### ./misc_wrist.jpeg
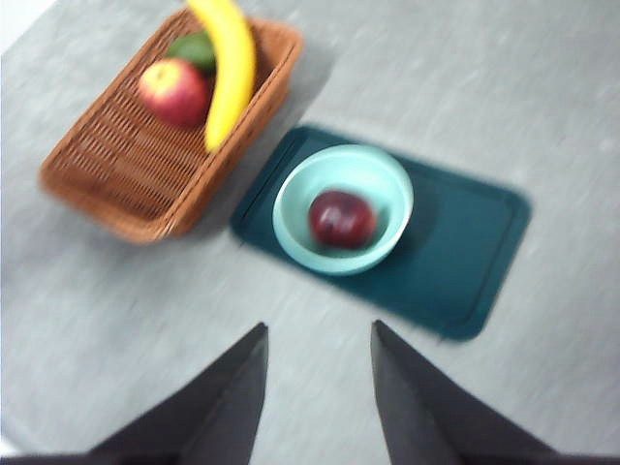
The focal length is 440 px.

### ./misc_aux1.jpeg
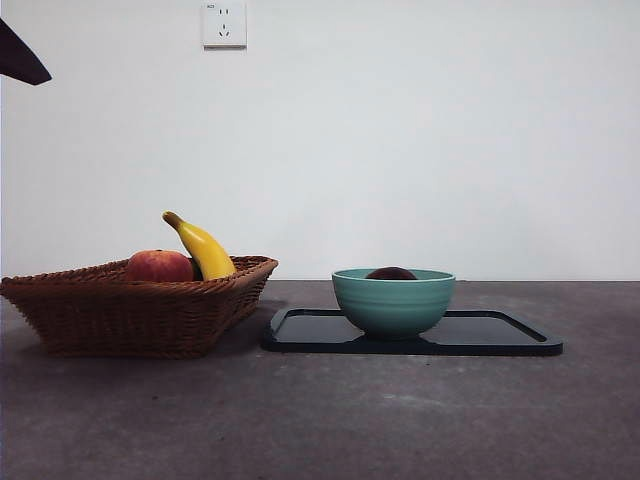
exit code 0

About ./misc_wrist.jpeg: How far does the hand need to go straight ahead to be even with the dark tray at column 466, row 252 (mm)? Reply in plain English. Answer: Only counting the approach direction, the dark tray at column 466, row 252 is forward of the fingertip plane by 261 mm.
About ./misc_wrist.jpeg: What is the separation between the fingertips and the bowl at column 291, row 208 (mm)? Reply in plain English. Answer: The Euclidean distance from the gripper fingertips to the bowl at column 291, row 208 is 293 mm.
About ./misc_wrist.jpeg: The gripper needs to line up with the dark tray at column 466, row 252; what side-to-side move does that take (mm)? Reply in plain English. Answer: Measured sideways from the fingers, the position of the dark tray at column 466, row 252 is 135 mm to the right.
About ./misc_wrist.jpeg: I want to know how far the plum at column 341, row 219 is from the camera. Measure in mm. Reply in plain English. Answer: The distance between the lens and the plum at column 341, row 219 is 378 mm.
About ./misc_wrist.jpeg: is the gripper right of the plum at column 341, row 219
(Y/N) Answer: N
